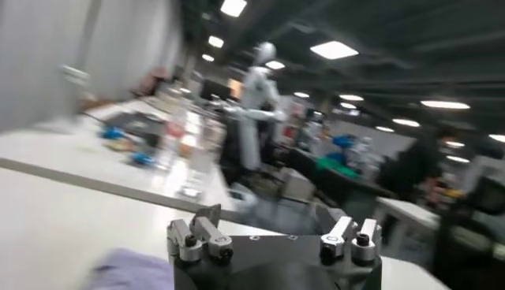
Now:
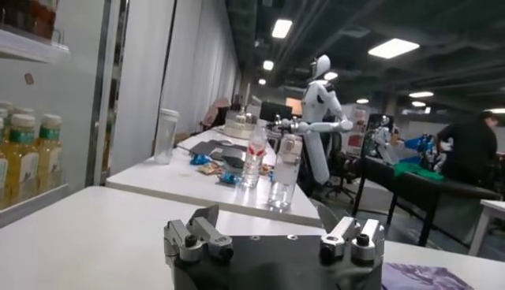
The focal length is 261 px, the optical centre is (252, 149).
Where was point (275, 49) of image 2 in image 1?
[226, 26]
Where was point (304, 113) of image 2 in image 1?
[243, 97]
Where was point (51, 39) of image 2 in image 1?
out of view
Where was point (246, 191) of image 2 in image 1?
[159, 174]
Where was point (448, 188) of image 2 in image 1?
[358, 185]
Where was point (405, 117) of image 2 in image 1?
[336, 116]
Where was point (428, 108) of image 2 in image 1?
[357, 111]
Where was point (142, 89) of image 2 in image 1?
[58, 39]
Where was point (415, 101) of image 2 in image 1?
[345, 102]
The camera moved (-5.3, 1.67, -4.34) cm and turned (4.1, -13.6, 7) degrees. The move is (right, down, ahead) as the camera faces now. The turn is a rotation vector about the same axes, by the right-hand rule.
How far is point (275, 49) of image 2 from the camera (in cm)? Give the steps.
In image 1: (226, 26)
Lens distortion: small
Without the rotation = (226, 26) rotated by (-4.1, 13.6, -7) degrees = (275, 49)
Parallax in x = 275 - 275 = 0 px, too small to triangulate
Estimated depth ≈ 694.9 cm
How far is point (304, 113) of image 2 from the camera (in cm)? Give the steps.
In image 1: (243, 97)
Lens distortion: small
Without the rotation = (243, 97) rotated by (-4.1, 13.6, -7) degrees = (300, 113)
Parallax in x = 300 - 304 = -4 px, too small to triangulate
Estimated depth ≈ 235.1 cm
